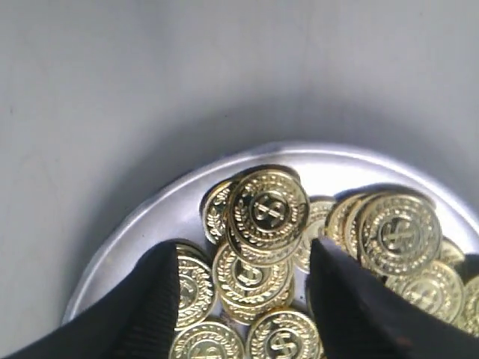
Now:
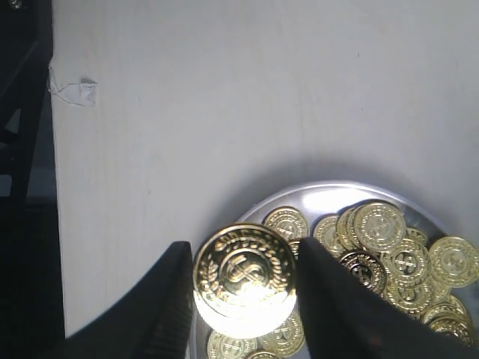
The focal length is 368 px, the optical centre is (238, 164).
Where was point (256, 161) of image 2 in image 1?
[213, 82]
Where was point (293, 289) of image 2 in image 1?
moved
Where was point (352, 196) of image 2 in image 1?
[367, 176]
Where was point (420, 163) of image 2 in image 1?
out of view
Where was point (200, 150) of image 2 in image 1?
[110, 43]
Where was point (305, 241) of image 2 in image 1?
on the gripper
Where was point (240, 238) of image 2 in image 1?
moved
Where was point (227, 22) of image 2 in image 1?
out of view
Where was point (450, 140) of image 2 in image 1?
out of view
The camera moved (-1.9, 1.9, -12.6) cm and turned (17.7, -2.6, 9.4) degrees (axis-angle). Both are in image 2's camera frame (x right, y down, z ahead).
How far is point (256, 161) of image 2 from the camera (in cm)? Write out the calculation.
In image 1: (213, 82)
Lens distortion: small
Without the rotation = (213, 82) rotated by (-17.7, 2.6, -9.4) degrees = (227, 200)
Disparity in y = 200 - 161 = 39 px
Pixels from centre = 200 - 164 = 36 px
Depth = (focal length * move down - pixels from centre * move ahead) / disparity = (368 * 1.9 - 36 * (-12.6)) / 39 = (699.2 - (-453.6)) / 39 = 1152.8 / 39 = 29.6 cm
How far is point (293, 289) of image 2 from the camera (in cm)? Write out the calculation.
In image 1: it moved, so can't triangulate
Depth ~ 12.1 cm
